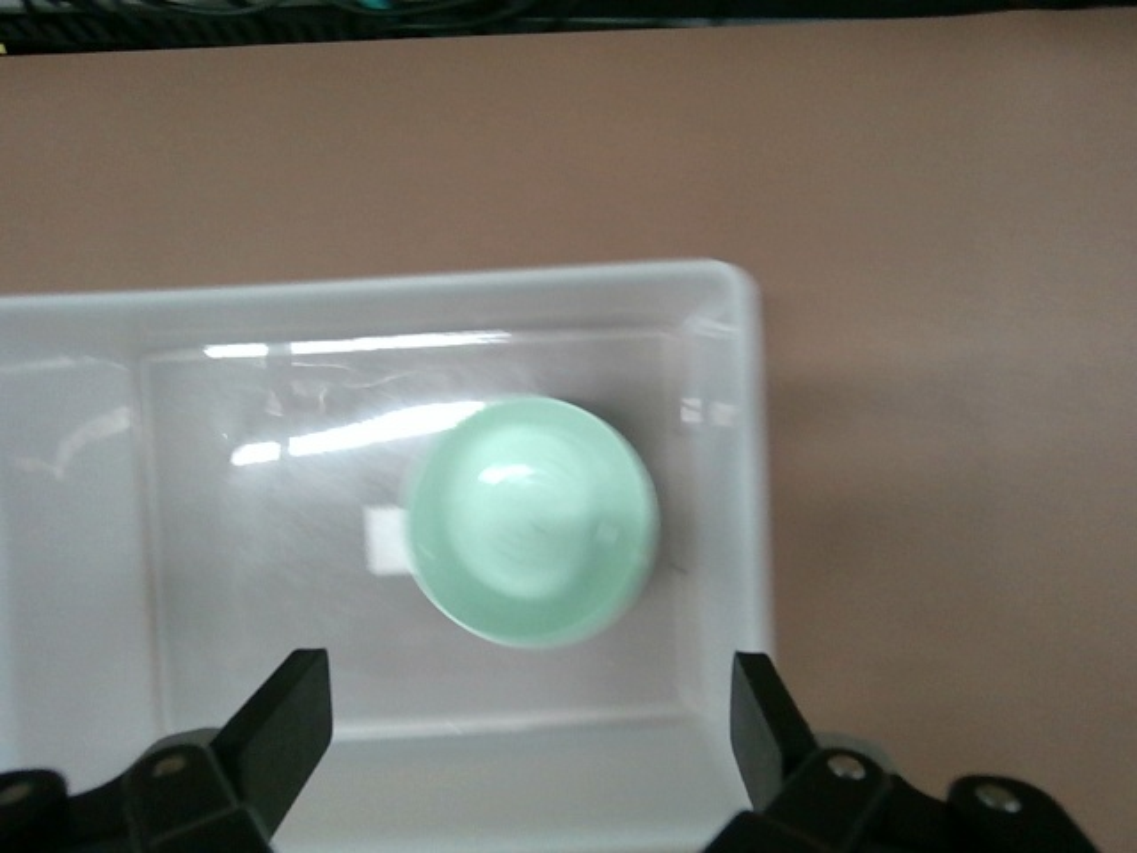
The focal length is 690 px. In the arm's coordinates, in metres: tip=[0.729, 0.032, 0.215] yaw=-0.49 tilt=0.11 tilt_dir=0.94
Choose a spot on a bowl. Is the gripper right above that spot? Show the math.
Bowl: at (530, 519)
Spot straight below the gripper: (550, 556)
Error right in the picture ≈ -0.011 m
Error up in the picture ≈ 0.020 m
Picture right, in the arm's axes = (cos(yaw), sin(yaw)) = (cos(-0.49), sin(-0.49)) = (0.882, -0.471)
Picture up, in the arm's axes = (-sin(yaw), cos(yaw)) = (0.471, 0.882)
Move = error right * picture right + error up * picture up = -0.011 * (0.882, -0.471) + 0.020 * (0.471, 0.882) = (0.000, 0.023) m
New position = tip + move = (0.729, 0.032) + (0.000, 0.023) = (0.729, 0.055) m
Length of the move = sqrt(0.000^2 + 0.023^2) = 0.023 m
Lined up (within 0.02 m)? 0.023 >= 0.02, so no
